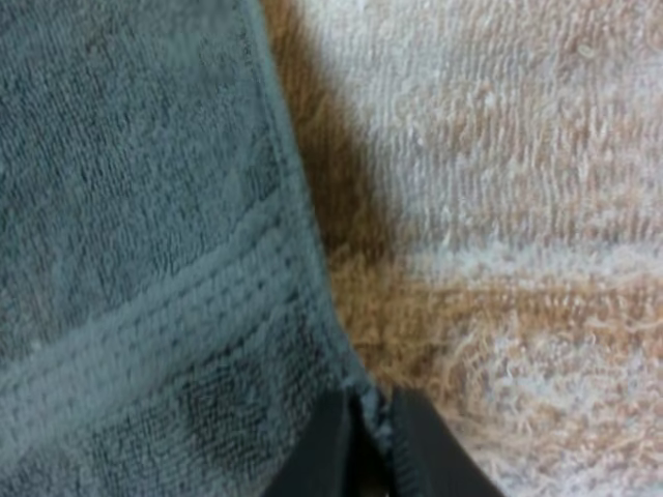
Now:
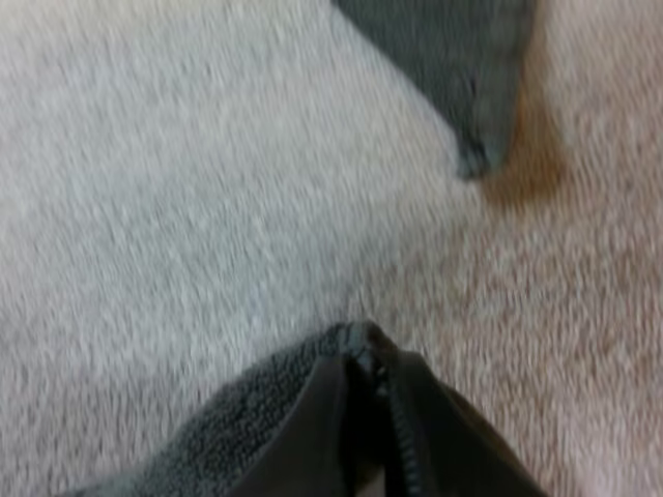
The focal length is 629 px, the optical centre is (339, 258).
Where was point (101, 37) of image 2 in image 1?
out of view
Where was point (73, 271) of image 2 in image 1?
out of view
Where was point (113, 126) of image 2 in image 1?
out of view
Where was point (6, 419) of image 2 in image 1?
out of view
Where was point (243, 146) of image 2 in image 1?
out of view
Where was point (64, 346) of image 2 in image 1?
out of view
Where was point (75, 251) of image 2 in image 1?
out of view
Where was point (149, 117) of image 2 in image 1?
out of view
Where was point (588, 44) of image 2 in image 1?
out of view
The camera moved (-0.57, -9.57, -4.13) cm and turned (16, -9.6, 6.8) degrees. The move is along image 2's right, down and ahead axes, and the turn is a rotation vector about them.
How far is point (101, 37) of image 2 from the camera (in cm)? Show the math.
Same point in image 1: out of view, so can't triangulate
Depth ≈ 29.9 cm
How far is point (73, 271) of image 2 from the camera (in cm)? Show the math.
Same point in image 1: out of view, so can't triangulate
Depth ≈ 29.1 cm
